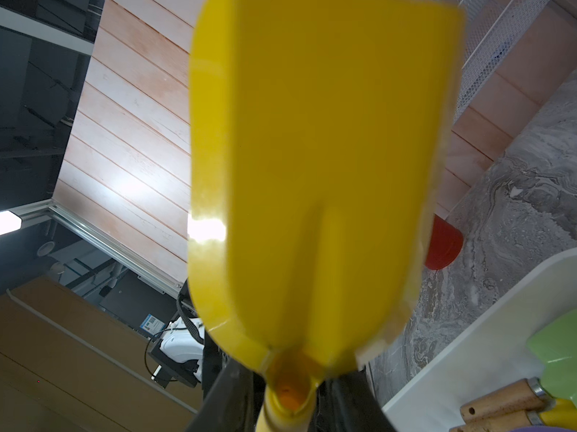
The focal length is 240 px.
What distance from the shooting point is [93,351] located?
6.578ft

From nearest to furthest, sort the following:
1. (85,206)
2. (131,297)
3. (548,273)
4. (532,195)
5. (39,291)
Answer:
(548,273), (532,195), (85,206), (131,297), (39,291)

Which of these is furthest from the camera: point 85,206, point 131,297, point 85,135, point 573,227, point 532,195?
point 131,297

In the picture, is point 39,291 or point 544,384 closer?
point 544,384

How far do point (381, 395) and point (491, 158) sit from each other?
1.689 ft

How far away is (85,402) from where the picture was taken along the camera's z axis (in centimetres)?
176.2

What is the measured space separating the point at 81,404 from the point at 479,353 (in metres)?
2.490

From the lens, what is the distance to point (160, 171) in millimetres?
670

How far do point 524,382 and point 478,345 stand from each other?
0.042 metres

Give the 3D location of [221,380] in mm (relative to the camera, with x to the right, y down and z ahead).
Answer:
(-20, 45, 73)

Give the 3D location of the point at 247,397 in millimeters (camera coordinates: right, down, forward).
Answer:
(-13, 52, 75)

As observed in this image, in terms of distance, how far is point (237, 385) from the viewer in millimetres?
70

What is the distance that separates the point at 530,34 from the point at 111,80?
93.9 centimetres

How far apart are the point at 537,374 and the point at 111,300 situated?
102.0 centimetres

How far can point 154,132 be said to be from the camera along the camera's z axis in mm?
646

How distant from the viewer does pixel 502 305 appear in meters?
0.248

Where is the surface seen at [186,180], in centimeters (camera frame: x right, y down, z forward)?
(-27.7, -8.9, 66.5)

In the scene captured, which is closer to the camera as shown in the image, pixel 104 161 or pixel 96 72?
pixel 96 72

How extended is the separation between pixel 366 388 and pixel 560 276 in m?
0.284

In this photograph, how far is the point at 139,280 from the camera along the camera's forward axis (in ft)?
2.765

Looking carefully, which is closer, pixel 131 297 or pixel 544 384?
pixel 544 384

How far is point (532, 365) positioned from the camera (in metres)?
0.256

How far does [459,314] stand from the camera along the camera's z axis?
0.365 m
